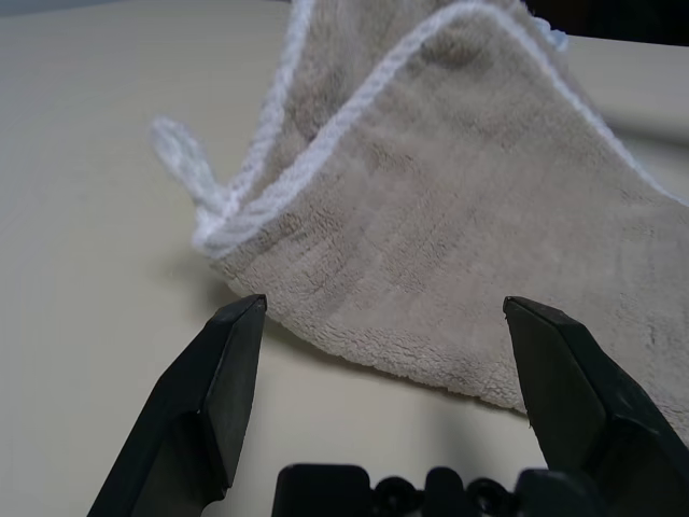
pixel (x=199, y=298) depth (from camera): 216 millimetres
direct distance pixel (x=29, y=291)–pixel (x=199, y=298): 92 millimetres
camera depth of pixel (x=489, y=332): 183 millimetres
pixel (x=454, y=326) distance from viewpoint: 185 millimetres
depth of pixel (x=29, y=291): 221 millimetres
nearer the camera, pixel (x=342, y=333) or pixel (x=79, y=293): pixel (x=342, y=333)
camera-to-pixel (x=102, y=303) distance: 215 millimetres
